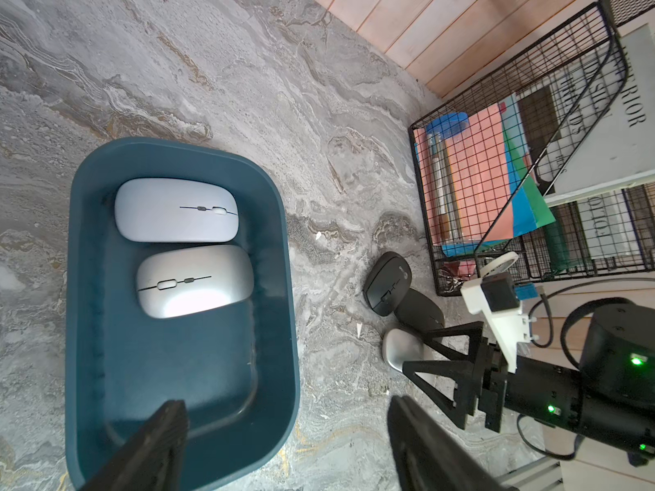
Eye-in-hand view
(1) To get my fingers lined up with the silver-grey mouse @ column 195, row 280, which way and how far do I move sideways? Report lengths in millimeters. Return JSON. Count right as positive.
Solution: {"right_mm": -84}
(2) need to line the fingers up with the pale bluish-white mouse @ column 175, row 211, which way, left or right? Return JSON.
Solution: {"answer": "left"}
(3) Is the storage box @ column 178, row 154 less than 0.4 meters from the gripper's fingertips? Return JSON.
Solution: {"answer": true}
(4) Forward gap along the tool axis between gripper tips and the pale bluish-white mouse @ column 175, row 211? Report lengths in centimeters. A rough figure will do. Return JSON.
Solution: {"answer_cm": 18}
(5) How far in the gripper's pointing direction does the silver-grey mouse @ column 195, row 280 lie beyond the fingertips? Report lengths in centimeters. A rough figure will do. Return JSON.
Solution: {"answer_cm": 15}
